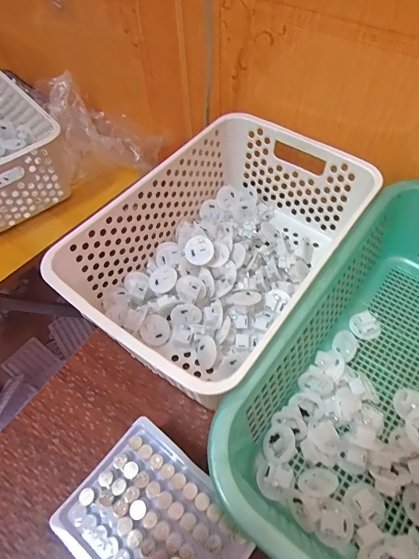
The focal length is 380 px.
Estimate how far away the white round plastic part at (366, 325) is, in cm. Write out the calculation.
Opposite edges: (348, 325), (380, 325)
Actual size ≈ 3.5 cm
Size in pixels = 380 - 348 = 32 px
Distance = focal length · actual size / size in pixels = 380 · 3.5 / 32 = 41.6 cm
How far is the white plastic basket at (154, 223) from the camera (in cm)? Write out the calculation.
Opposite edges: (309, 137), (143, 365)
Actual size ≈ 30.5 cm
Size in pixels = √((309 - 143)² + (365 - 137)²) = 282 px
Distance = focal length · actual size / size in pixels = 380 · 30.5 / 282 = 41.1 cm
